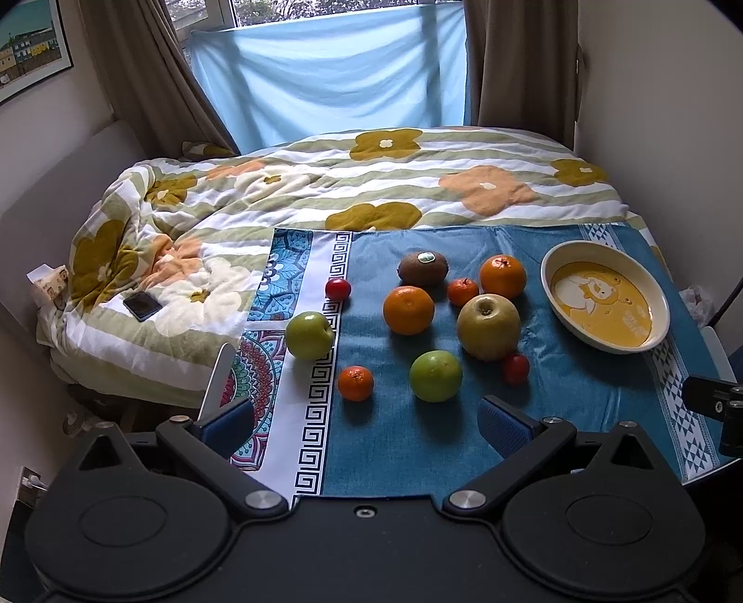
1. Listing them left to right as the camera sees them, which should I name first, the large yellow-green apple near (489, 327) or the small tangerine near (355, 383)? Return JSON.
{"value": "the small tangerine"}
2. If someone looked at this image through the back of the sheet, on which side of the dark phone would they see the small red fruit near (516, 369), right or left? Return JSON.
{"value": "left"}
3. If only the right half of the picture were kept, would the dark phone be cropped out? Return JSON.
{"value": "yes"}
4. If the dark phone and the green apple near (435, 376) swapped places, would the dark phone look bigger to the camera afterward? Return JSON.
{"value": "yes"}
5. Held up at the same distance, which would hide a larger area of the wall behind it, the large yellow-green apple near (489, 327) or the small tangerine near (355, 383)? Return JSON.
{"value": "the large yellow-green apple"}
